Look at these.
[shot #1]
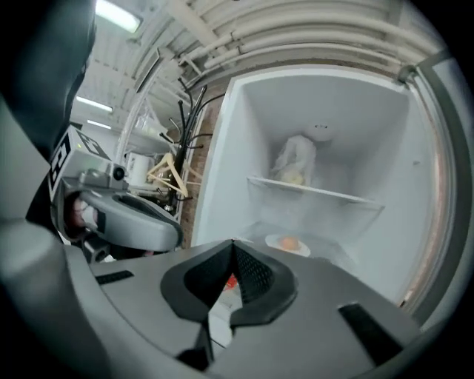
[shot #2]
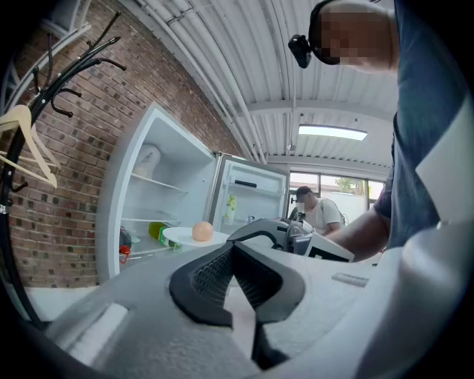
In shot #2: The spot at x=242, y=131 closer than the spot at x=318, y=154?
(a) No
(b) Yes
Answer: b
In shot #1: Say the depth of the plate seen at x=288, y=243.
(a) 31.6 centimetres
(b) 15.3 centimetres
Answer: a
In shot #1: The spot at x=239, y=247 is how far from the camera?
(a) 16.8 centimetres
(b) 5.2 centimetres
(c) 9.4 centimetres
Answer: c
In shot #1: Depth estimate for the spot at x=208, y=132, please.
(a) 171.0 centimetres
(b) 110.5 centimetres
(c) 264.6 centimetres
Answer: b
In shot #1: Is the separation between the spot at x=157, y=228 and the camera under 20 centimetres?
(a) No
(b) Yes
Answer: b
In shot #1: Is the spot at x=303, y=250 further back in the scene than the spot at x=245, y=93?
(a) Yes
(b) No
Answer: a
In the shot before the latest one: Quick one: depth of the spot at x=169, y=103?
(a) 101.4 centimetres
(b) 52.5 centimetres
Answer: a
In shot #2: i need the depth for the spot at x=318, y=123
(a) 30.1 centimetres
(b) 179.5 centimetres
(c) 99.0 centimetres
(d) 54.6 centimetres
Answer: b
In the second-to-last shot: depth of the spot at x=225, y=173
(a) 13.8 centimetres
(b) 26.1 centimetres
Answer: b
